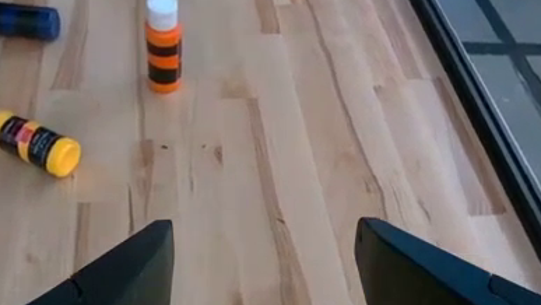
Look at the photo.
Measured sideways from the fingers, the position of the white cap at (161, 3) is 74 mm left.
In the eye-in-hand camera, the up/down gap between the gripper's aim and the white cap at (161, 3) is 48 mm up.
